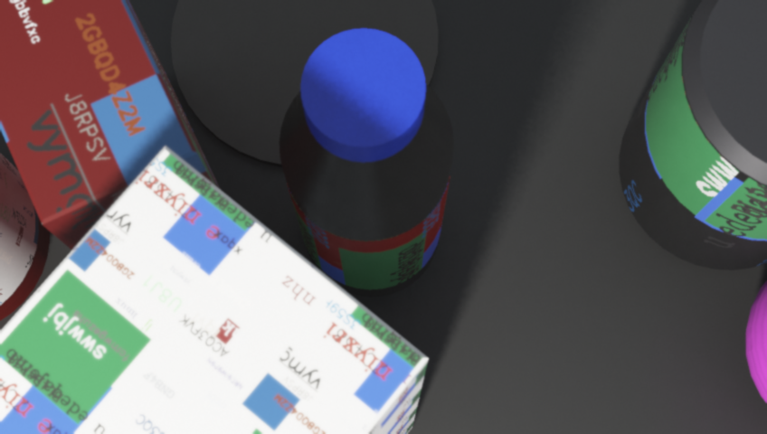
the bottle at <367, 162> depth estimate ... 32.0 cm.
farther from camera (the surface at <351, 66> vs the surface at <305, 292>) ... The surface at <351, 66>.
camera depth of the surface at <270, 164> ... 45.9 cm.
